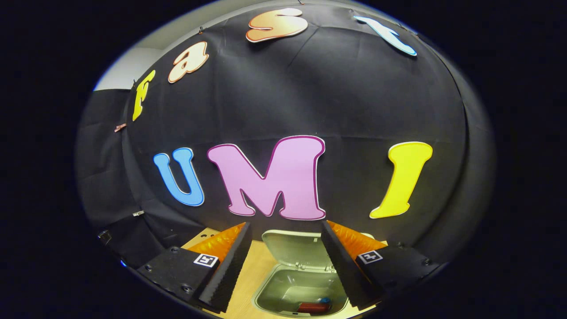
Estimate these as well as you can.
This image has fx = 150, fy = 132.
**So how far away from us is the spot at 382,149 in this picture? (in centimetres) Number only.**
30.1

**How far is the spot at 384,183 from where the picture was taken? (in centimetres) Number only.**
33.7

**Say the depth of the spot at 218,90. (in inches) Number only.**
13.5

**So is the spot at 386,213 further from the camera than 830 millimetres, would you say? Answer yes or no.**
No

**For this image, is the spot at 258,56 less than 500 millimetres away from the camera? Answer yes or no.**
Yes

